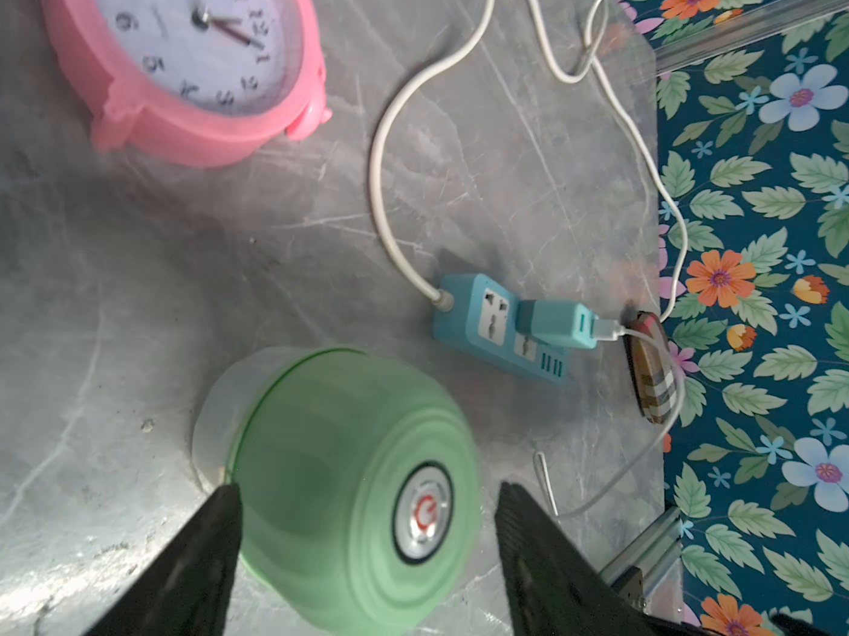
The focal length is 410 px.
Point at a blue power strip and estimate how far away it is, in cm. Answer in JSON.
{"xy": [475, 327], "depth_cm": 28.6}
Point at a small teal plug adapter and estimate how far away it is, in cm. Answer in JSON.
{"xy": [560, 322], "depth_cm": 29.6}
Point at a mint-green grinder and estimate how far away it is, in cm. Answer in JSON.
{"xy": [338, 435], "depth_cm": 12.1}
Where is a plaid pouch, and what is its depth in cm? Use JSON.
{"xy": [652, 380], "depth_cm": 53.6}
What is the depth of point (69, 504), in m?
0.157
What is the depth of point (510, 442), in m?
0.359
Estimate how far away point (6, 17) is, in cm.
15.1
